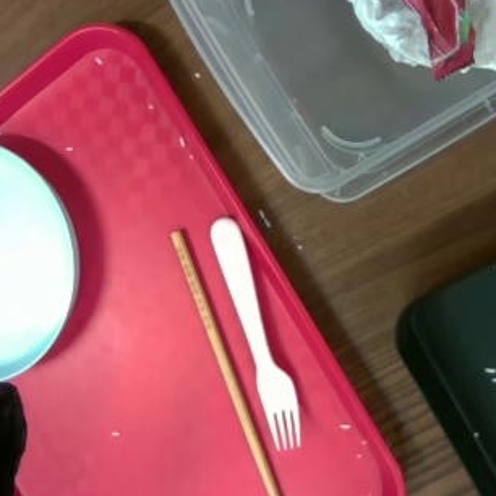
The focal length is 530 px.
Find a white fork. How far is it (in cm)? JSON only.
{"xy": [277, 396], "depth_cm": 35.7}
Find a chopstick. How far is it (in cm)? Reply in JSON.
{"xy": [177, 235], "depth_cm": 37.3}
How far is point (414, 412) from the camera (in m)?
0.344
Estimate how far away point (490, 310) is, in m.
0.330
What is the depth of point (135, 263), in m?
0.385
